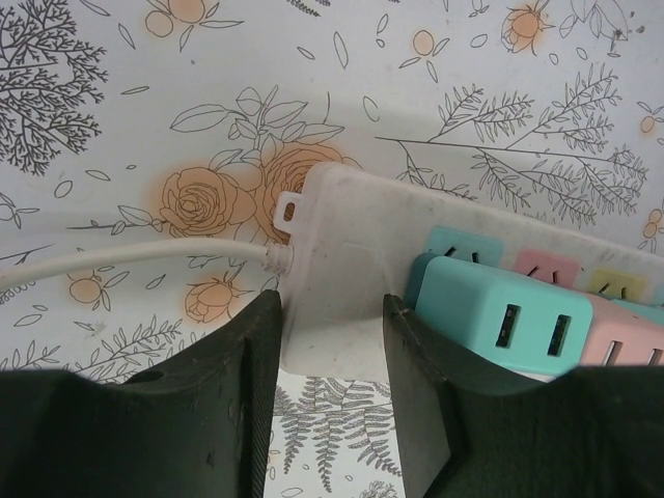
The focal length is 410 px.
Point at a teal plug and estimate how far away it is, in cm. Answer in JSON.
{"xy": [526, 324], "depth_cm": 11.1}
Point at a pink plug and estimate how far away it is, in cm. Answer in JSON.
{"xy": [624, 337], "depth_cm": 12.2}
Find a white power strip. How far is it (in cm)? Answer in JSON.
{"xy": [358, 228], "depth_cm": 13.9}
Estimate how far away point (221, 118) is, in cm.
14.8
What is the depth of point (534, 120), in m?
0.185
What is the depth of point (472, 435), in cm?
5.5
